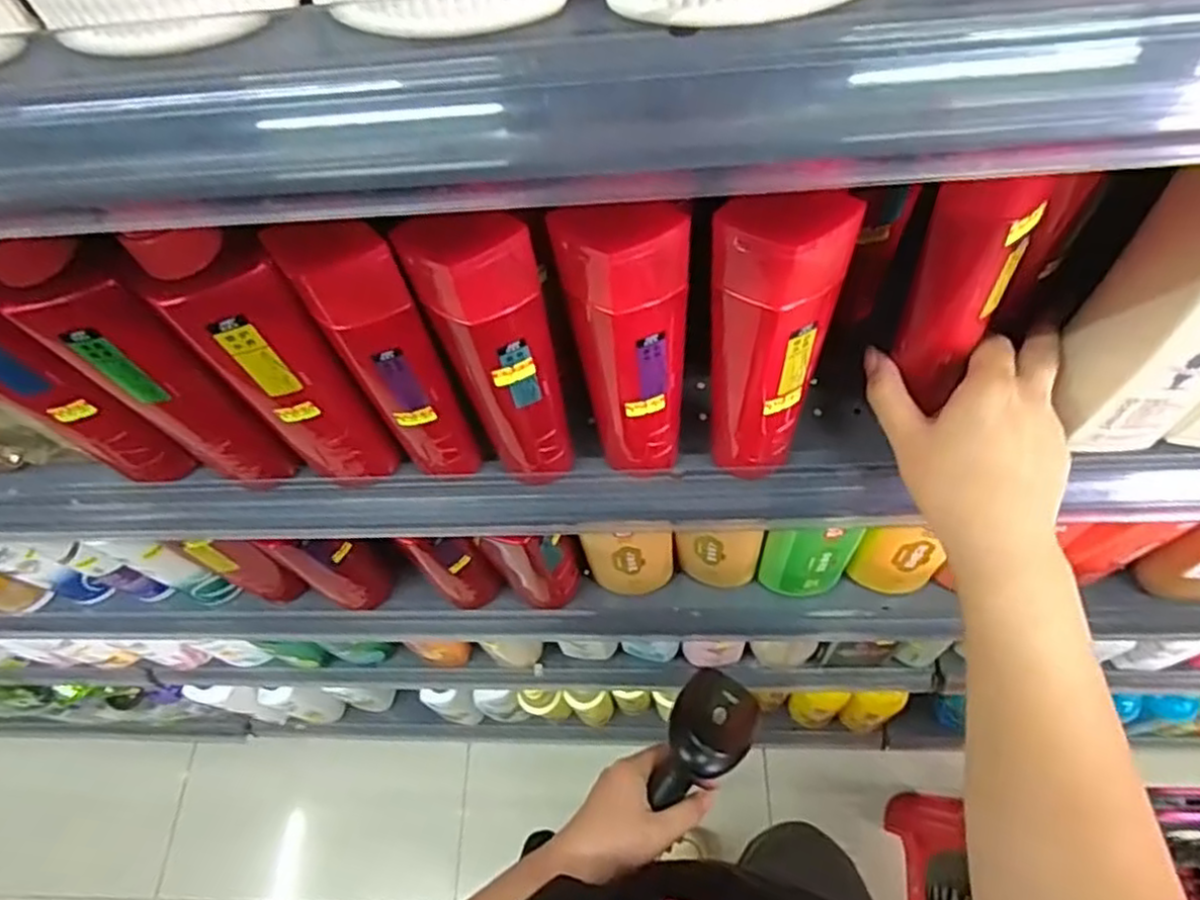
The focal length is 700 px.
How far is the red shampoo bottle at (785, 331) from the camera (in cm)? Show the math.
Endpoints: (768, 194), (768, 470)
True size ≈ 14.3 cm
Size in pixels = 470 - 194 = 276 px
Depth = focal length * true size / size in pixels = 700 * 14.3 / 276 = 36.3 cm
